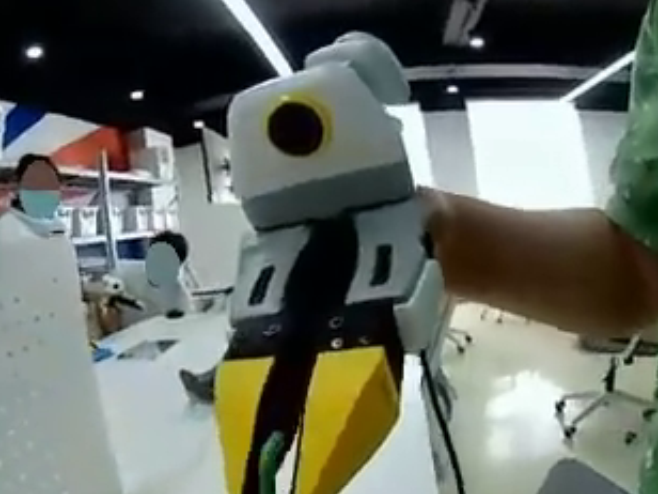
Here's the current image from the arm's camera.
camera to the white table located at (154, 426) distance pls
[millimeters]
772 millimeters.
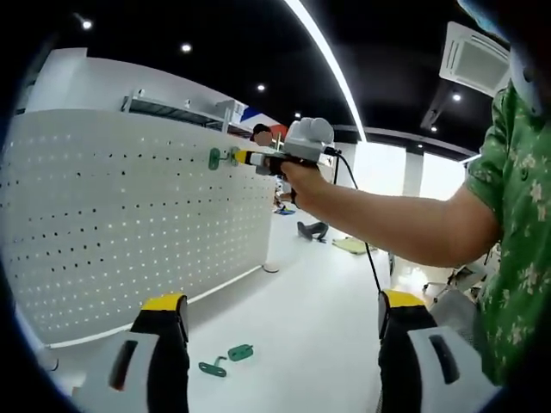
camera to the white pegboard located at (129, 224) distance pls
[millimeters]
210 millimeters.
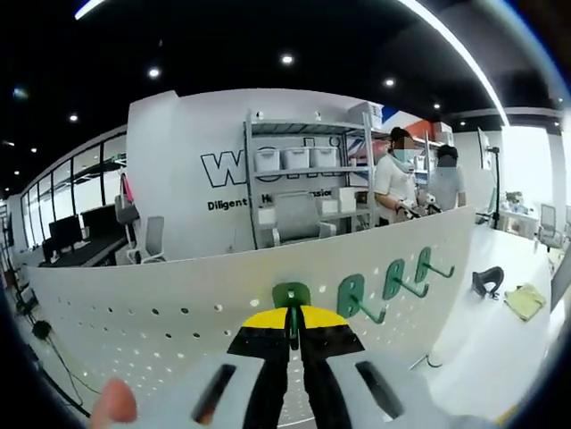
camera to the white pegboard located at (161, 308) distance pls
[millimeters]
101 millimeters.
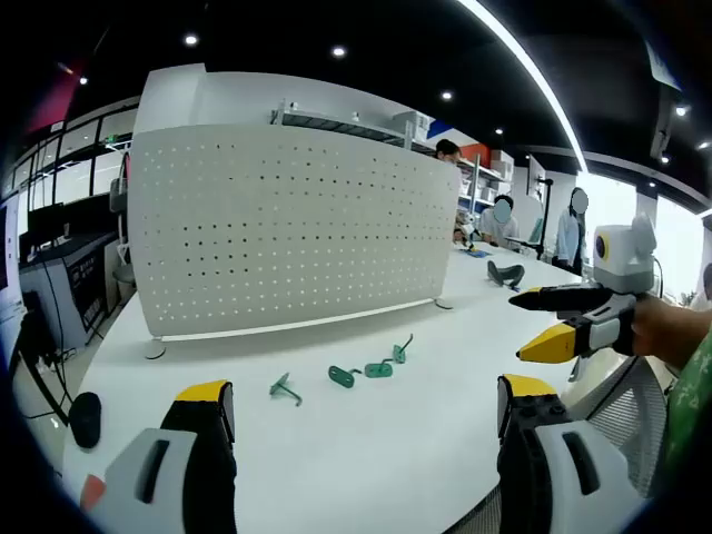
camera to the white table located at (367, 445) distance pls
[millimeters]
220 millimeters.
